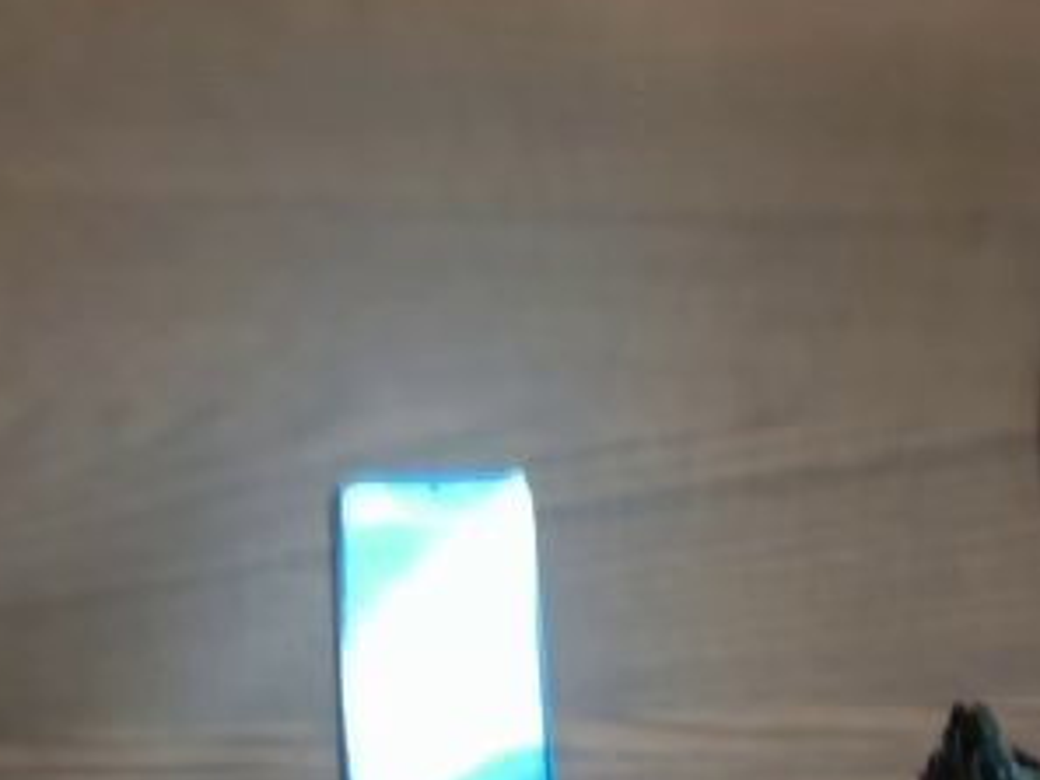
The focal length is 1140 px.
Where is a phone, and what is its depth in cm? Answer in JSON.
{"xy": [442, 634], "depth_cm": 42.2}
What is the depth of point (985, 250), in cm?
51.9
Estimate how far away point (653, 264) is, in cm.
49.0
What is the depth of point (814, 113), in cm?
52.6
